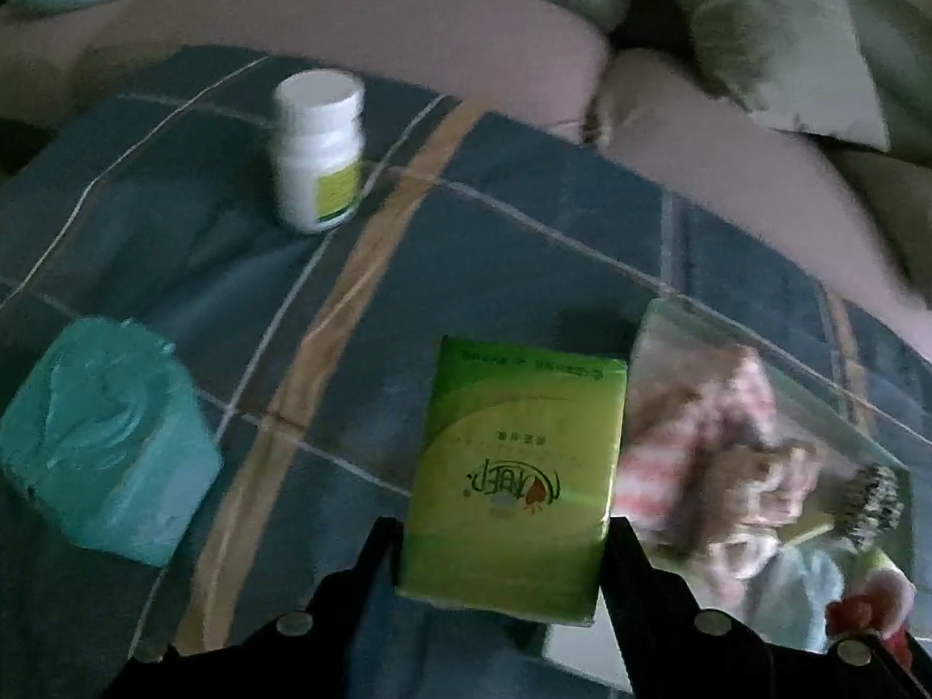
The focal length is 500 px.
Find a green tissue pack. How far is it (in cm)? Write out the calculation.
Pixel: (512, 479)
Endpoints: (493, 612), (532, 346)
Size in pixels = √((532 − 493)² + (612 − 346)²) = 269 px
Real size ≈ 6.2 cm
Depth = focal length × real size / size in pixels = 500 × 6.2 / 269 = 11.5 cm
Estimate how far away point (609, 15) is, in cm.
72.4
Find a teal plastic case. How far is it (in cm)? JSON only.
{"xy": [104, 455], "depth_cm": 13.3}
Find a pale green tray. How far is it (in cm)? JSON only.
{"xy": [735, 350], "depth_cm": 29.7}
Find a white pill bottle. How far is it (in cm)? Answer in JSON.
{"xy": [318, 152], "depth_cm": 24.6}
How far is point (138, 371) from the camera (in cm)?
15.0
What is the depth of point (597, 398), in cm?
11.4
